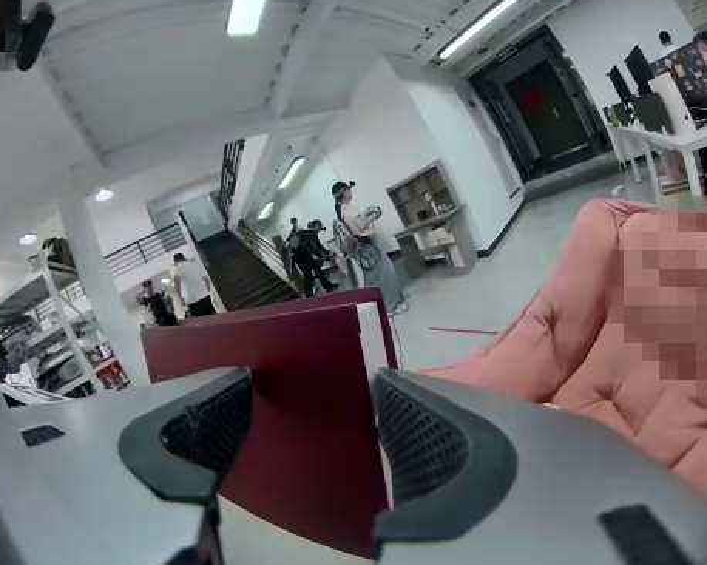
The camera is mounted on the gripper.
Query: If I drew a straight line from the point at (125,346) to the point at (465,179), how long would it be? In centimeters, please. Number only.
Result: 447.1
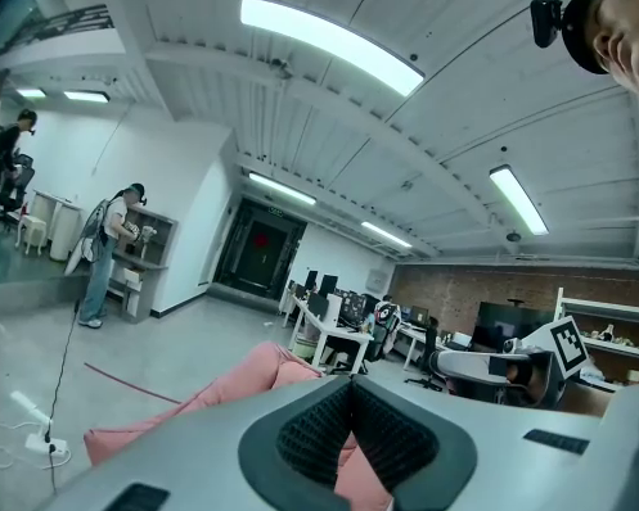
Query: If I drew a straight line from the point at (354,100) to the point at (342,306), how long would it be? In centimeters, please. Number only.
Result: 225.4
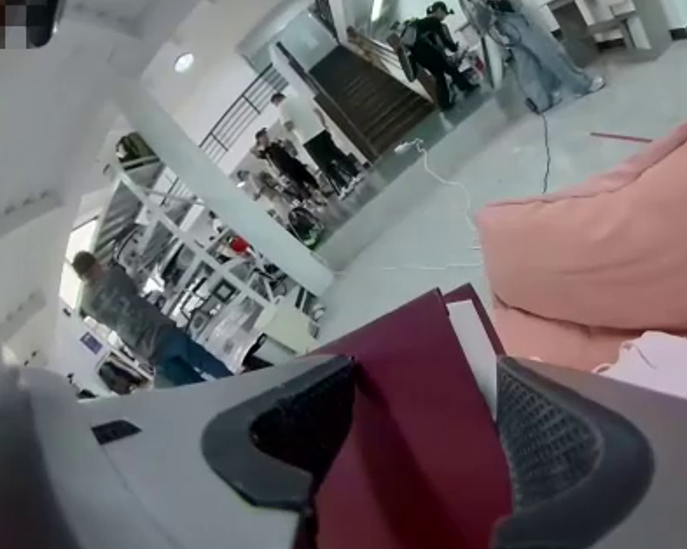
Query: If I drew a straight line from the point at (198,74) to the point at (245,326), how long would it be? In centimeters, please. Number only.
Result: 792.1
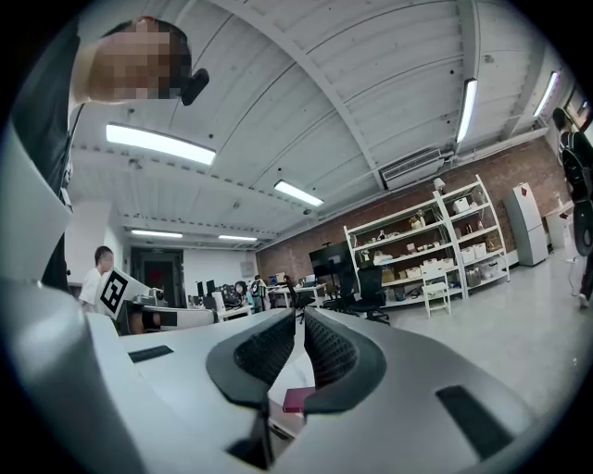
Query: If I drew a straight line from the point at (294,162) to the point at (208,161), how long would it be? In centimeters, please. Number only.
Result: 144.3
